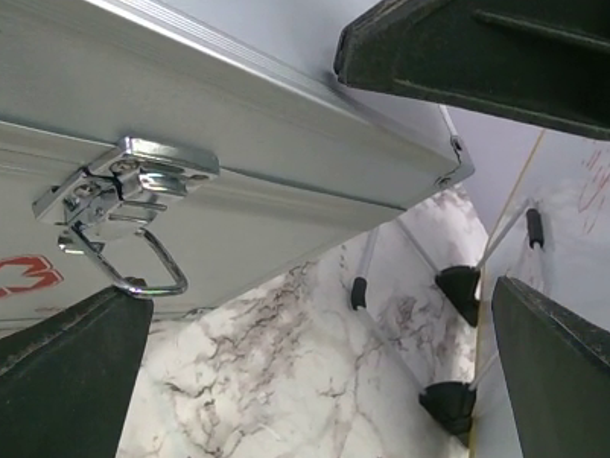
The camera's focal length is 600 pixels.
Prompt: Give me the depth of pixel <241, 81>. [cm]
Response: 13.4 centimetres

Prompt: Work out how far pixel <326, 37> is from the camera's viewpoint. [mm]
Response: 173 millimetres

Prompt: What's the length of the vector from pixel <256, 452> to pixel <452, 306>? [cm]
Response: 32.3 centimetres

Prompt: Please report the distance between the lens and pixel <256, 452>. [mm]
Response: 301 millimetres

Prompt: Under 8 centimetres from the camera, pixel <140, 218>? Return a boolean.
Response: False

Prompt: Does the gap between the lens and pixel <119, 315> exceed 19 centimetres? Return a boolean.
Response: False

